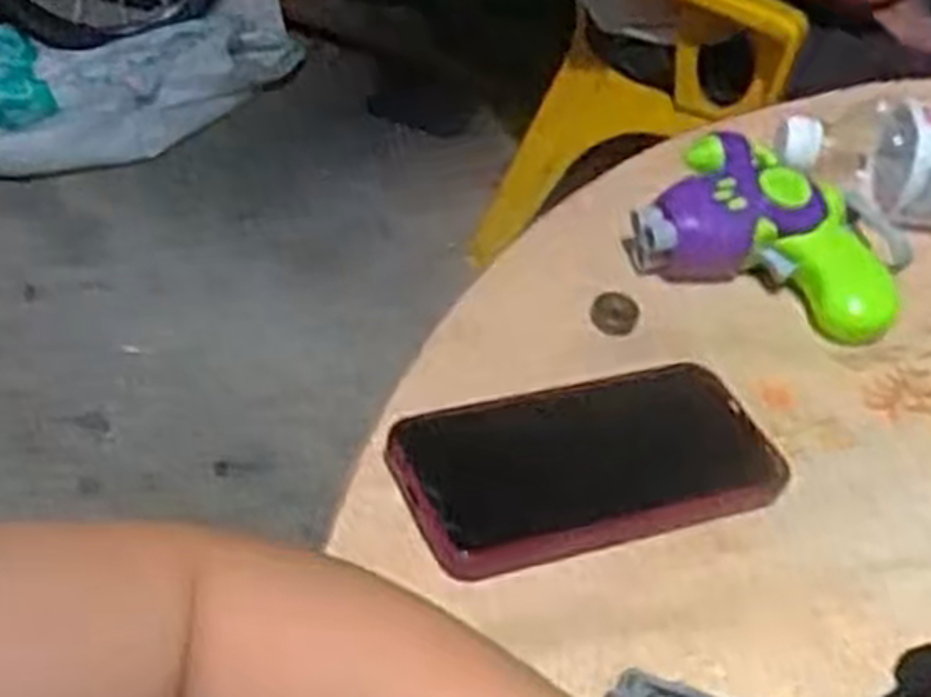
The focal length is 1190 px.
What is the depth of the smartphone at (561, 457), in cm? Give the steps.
Edge pixels: (408, 511), (754, 422)
True span across the line of sight ≈ 14.8 cm
Apparent span = sqrt((754 - 408)^2 + (511 - 422)^2) = 357 px
Depth = focal length * true span / apparent span = 1190 * 14.8 / 357 = 49.3 cm
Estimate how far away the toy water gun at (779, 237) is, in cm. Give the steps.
Edge pixels: (632, 212), (900, 309)
True span across the line of sight ≈ 14.3 cm
Apparent span = sqrt((900 - 632)^2 + (309 - 212)^2) = 285 px
Depth = focal length * true span / apparent span = 1190 * 14.3 / 285 = 59.7 cm
